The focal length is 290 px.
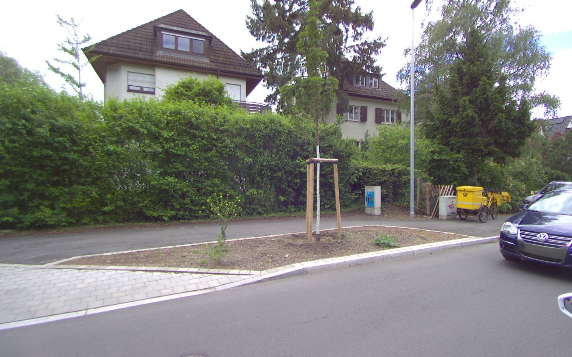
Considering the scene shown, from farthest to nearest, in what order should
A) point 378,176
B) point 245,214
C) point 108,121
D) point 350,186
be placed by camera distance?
point 350,186 > point 378,176 > point 245,214 > point 108,121

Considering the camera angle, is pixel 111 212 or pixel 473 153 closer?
pixel 111 212

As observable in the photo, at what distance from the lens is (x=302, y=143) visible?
36.5 ft

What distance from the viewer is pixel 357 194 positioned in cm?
1303

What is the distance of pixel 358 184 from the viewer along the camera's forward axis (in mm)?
13930

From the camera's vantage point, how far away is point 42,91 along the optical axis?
24.9 ft

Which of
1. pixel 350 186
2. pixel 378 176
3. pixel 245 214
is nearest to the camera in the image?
pixel 245 214

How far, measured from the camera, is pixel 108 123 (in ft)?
27.2

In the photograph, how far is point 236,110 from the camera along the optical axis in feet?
36.0

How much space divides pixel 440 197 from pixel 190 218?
9.12 m

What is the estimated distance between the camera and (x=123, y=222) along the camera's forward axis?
8.39 m

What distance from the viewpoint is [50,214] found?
7.48 meters

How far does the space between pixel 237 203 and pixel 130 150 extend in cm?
403

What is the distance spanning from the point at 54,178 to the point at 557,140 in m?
32.6

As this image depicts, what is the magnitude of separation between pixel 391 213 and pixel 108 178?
9773mm

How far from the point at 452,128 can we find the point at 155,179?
12.5 metres

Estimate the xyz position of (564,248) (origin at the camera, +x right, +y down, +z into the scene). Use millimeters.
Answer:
(4671, 1106, 4956)

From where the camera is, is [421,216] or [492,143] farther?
[492,143]

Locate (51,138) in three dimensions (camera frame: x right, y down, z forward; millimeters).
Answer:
(-5845, -993, 7236)

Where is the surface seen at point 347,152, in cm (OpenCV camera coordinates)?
(260, -120, 1282)

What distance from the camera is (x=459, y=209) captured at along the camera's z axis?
11196 mm

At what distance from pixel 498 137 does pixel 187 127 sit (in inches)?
499

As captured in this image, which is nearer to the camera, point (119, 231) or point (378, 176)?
point (119, 231)
